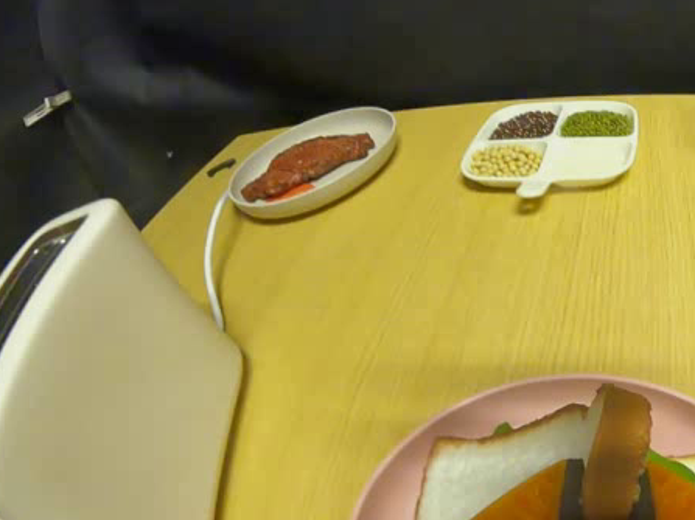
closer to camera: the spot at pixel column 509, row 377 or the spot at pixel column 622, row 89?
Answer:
the spot at pixel column 509, row 377
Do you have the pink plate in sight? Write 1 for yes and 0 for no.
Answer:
1
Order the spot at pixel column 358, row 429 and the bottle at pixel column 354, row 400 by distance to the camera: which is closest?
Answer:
not found
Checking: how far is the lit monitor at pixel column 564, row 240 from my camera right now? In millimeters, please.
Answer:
no lit monitor visible
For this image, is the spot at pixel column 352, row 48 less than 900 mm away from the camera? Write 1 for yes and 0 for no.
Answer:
1
